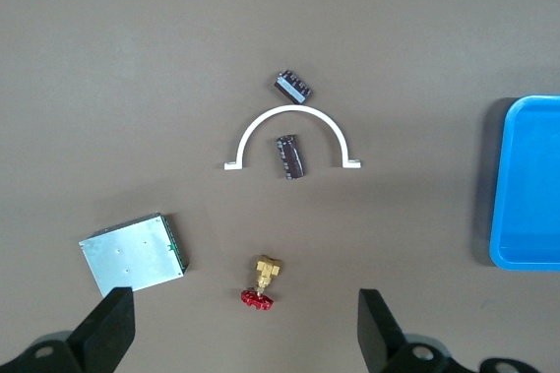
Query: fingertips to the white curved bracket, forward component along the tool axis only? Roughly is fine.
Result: about 16 inches
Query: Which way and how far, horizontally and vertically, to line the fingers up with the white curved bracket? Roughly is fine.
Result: right by 5 inches, then up by 1 inch
